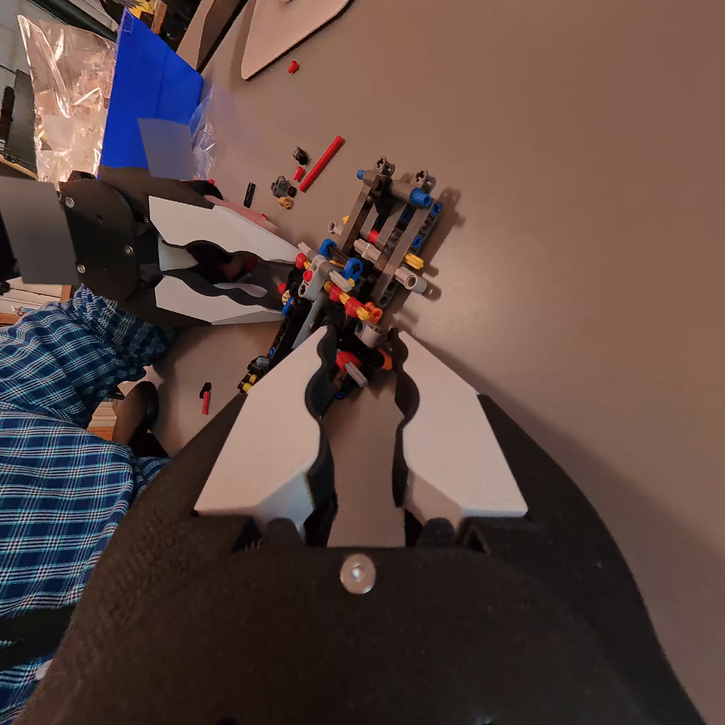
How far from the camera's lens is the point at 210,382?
1.058 ft

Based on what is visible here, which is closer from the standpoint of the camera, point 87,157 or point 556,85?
point 556,85

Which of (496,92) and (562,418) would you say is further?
(496,92)

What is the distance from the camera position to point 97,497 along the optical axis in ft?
0.948

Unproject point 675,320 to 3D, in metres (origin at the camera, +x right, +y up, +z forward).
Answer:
(0.089, 0.012, 0.087)

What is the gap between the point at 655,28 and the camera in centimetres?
9.7

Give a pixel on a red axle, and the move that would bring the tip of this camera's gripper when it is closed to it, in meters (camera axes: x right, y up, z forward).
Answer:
[321,163], offset (-0.030, 0.127, 0.064)

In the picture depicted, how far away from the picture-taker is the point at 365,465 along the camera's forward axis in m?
0.161

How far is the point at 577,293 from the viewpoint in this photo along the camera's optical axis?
0.341 ft

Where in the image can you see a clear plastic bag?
[67, 90]

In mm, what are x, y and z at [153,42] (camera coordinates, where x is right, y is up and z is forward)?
(-295, 451, 429)

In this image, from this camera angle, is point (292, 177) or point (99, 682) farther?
point (292, 177)

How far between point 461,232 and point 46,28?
68.3 centimetres

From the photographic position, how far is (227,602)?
0.046 metres

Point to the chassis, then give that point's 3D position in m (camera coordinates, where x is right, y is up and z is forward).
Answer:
[396,251], at (0.016, 0.053, 0.147)

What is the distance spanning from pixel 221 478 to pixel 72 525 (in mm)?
318

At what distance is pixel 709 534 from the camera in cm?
7.8

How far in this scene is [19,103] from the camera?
155.03 inches

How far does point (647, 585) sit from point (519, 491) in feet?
0.192

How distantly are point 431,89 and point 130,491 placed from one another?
1.319 ft
